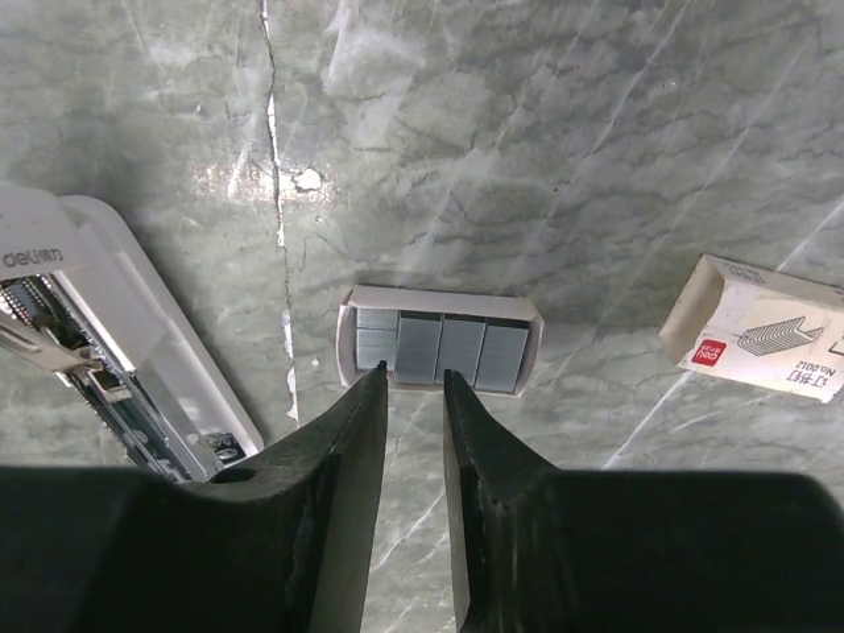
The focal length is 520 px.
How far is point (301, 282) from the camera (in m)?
0.157
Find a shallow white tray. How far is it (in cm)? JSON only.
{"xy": [438, 297], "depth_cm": 15.7}
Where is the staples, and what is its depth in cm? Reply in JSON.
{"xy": [439, 351], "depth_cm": 15.6}
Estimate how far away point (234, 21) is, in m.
0.121
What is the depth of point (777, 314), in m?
0.148
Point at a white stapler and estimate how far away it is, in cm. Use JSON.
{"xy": [125, 350], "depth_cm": 13.7}
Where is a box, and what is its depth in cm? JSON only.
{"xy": [769, 346], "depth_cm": 15.3}
